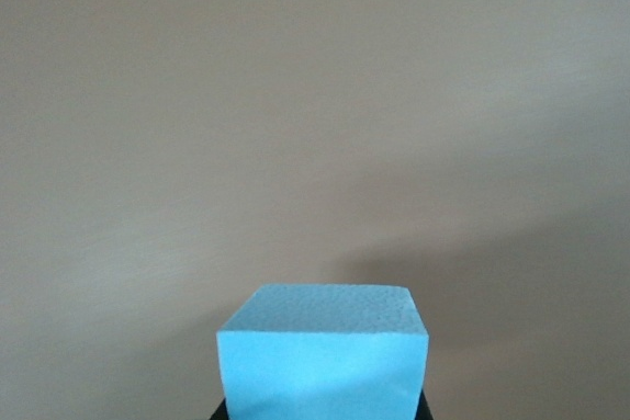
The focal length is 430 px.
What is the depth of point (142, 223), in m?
0.232
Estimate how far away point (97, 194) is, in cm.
22.9
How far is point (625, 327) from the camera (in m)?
0.247
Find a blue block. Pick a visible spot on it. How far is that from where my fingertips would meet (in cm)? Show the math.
Where the fingertips would meet: pixel (327, 417), depth ≈ 16.4 cm
Blue block: pixel (323, 361), depth ≈ 11.5 cm
Forward = object depth - fingertip depth = 11.5 - 16.4 = -4.9 cm
Right of the fingertips ≈ 0.2 cm
Down from the fingertips ≈ -3.4 cm
Total distance = √(forward² + right² + down²) = √((-4.9)² + 0.2² + (-3.4)²) = 6.0 cm
